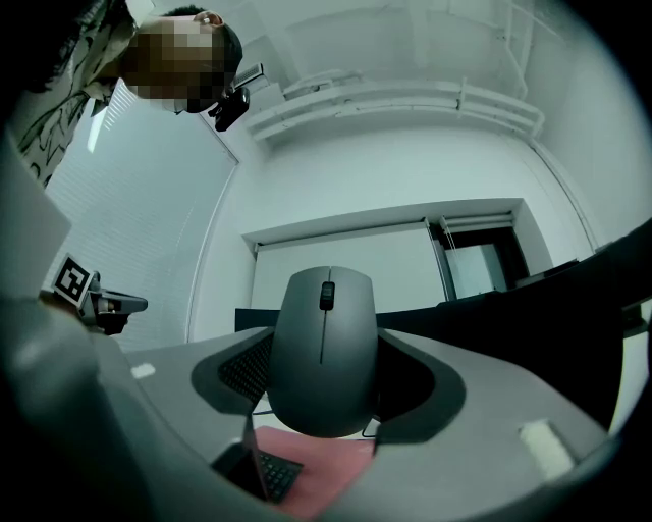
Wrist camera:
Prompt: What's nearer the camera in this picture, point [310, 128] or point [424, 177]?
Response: Going with point [424, 177].

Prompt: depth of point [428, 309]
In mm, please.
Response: Close to 291 mm.

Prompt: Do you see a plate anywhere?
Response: no

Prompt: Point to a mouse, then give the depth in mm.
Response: [324, 348], 86 mm

